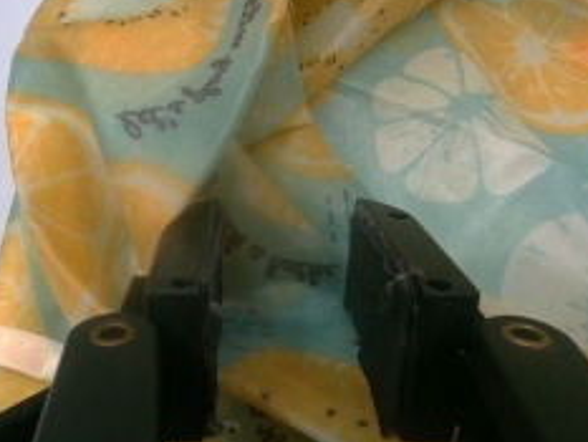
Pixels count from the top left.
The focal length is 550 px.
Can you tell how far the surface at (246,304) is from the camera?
Around 9.3 centimeters
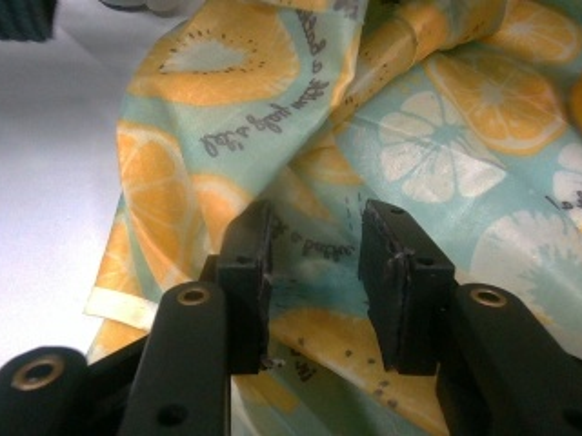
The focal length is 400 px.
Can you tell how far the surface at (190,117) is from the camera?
Around 8.5 centimeters
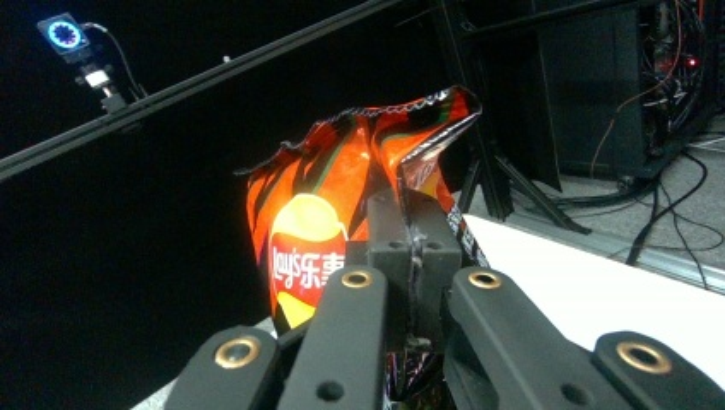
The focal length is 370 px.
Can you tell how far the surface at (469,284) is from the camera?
Around 7.3 centimeters
